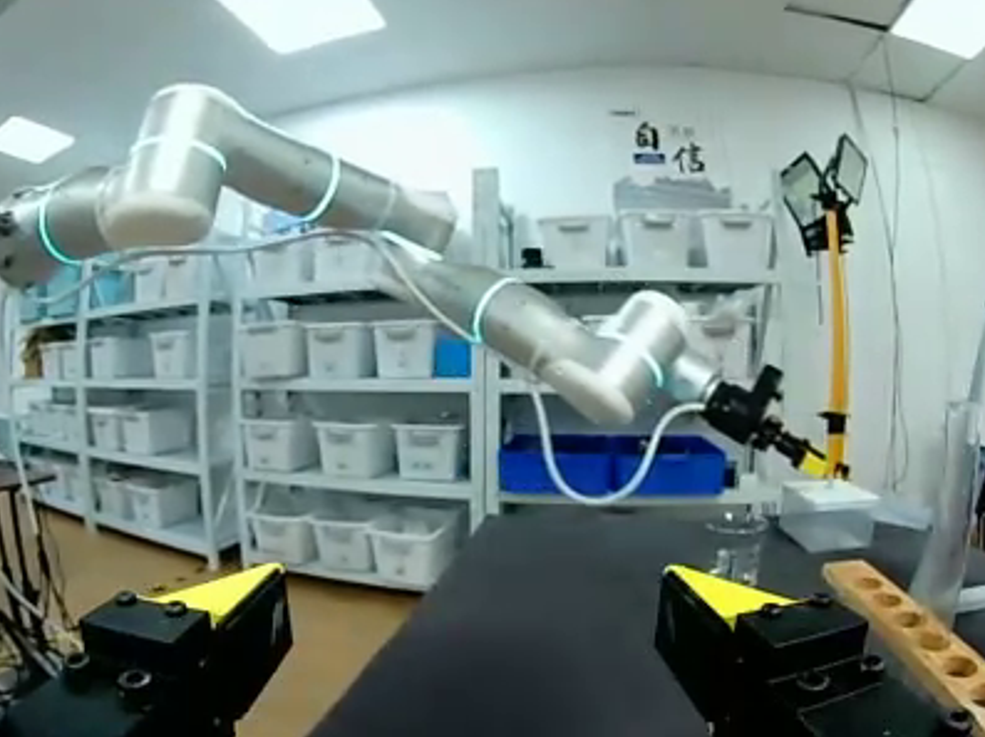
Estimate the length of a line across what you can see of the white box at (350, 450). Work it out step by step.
Physical size ≈ 32.4 cm
Edges: (318, 450), (393, 450)
Size in the image = 393 − 318 = 75 px
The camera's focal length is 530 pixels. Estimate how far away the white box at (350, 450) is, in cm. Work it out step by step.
Distance from the camera = focal length × physical size ÷ size in the image = 530 × 32.4 ÷ 75 = 229.0 cm
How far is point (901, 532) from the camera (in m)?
0.532
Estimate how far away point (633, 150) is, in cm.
233.3
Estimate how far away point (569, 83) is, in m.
2.398
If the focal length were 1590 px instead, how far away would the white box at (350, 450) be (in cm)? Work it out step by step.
Distance from the camera = focal length × physical size ÷ size in the image = 1590 × 32.4 ÷ 75 = 686.9 cm
